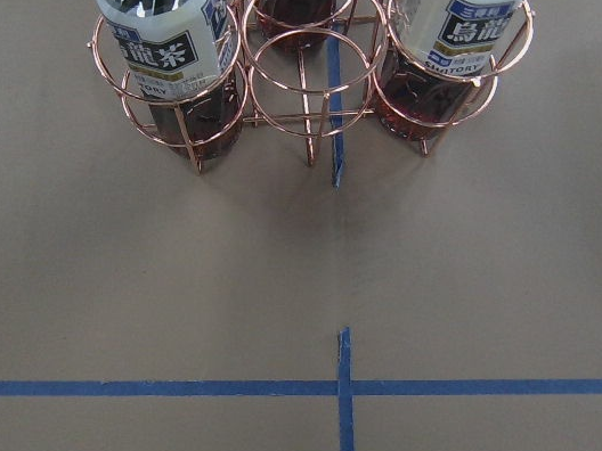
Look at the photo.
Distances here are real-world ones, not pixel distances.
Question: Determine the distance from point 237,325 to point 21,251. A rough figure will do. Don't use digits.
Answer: seventeen centimetres

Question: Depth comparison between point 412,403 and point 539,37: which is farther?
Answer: point 539,37

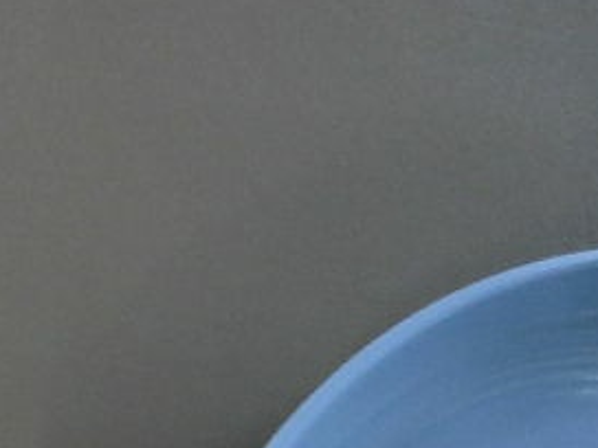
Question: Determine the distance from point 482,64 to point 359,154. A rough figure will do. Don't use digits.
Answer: three centimetres

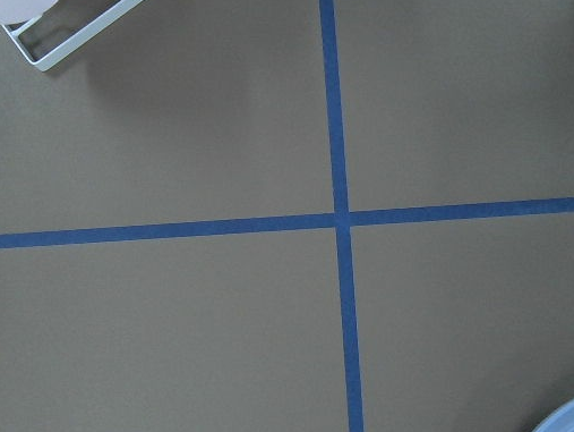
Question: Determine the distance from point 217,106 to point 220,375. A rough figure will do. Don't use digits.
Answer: nineteen centimetres

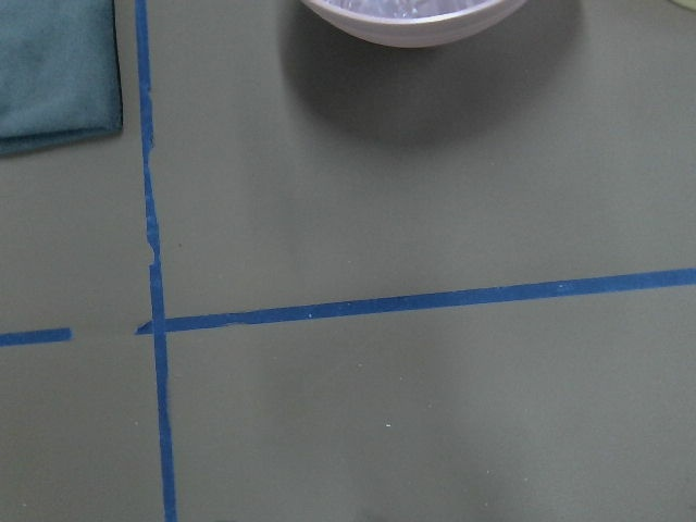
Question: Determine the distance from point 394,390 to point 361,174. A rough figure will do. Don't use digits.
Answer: fifteen centimetres

